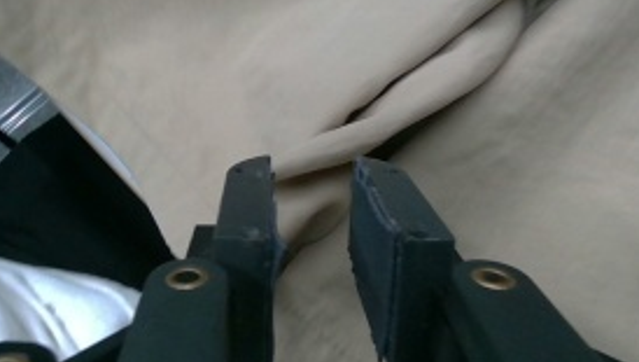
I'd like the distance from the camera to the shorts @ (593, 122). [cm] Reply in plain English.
The z-distance from the camera to the shorts @ (593, 122) is 19.4 cm.
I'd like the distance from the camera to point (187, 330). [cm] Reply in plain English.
The z-distance from the camera to point (187, 330) is 6.0 cm.
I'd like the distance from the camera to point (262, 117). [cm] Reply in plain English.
The z-distance from the camera to point (262, 117) is 22.2 cm.
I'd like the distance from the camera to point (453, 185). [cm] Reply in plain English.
The z-distance from the camera to point (453, 185) is 19.3 cm.
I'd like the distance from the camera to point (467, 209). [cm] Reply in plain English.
The z-distance from the camera to point (467, 209) is 18.7 cm.
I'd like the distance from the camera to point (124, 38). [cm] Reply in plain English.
The z-distance from the camera to point (124, 38) is 25.7 cm.
